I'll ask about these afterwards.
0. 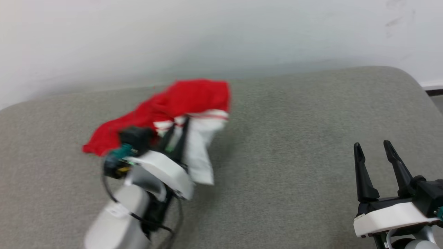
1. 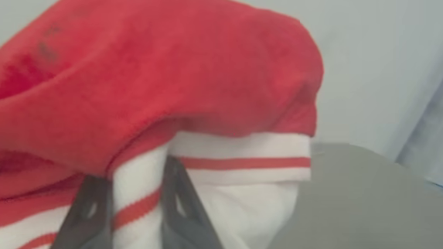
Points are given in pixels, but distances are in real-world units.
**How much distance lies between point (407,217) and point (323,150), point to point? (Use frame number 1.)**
16.0 cm

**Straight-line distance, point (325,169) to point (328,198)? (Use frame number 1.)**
7.9 cm

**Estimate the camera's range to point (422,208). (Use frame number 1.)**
53.5 cm

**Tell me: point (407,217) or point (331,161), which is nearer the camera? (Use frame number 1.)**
point (407,217)

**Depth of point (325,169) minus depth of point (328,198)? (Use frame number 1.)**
7.3 cm

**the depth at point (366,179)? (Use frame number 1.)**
56.3 cm

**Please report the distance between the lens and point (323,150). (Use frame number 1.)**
62.3 cm

